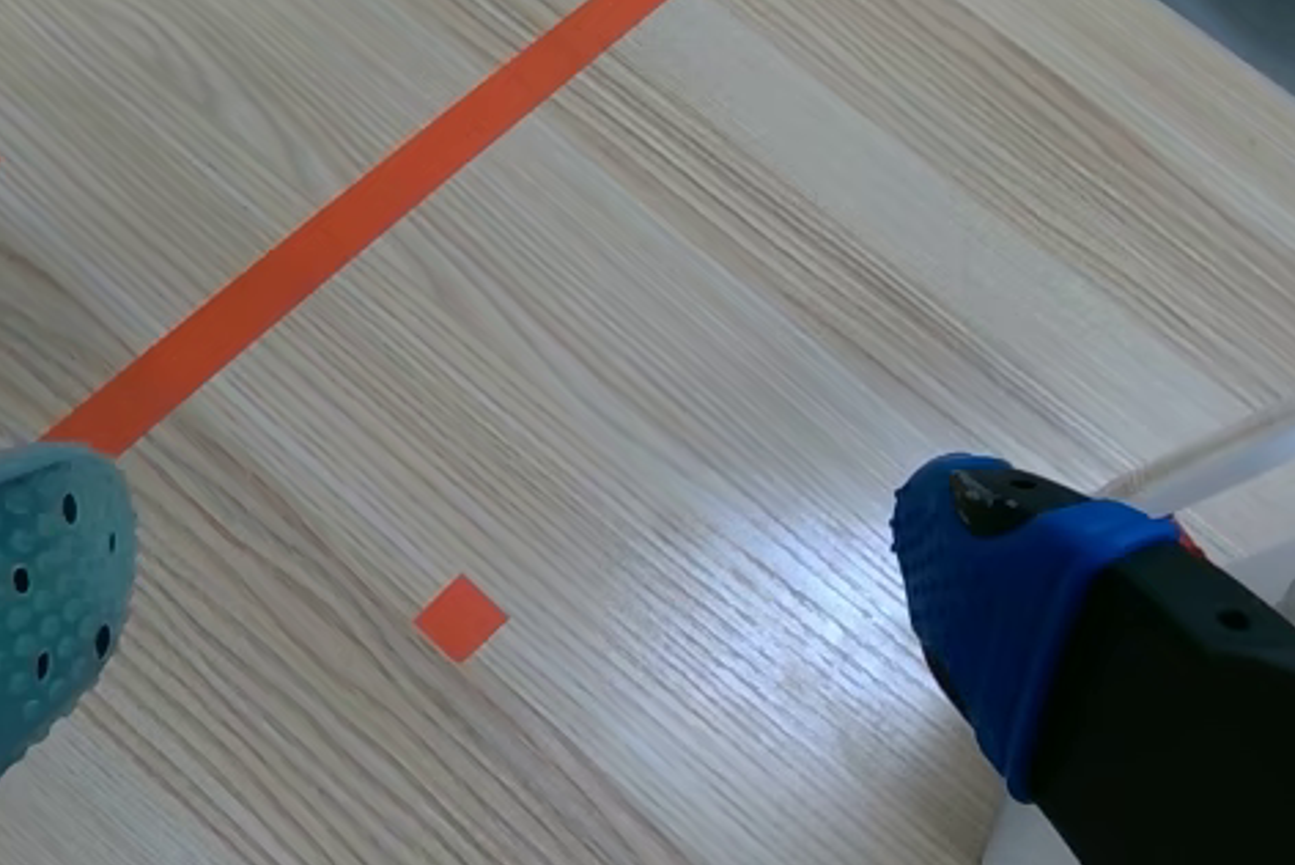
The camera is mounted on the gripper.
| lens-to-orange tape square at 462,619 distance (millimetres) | 315 |
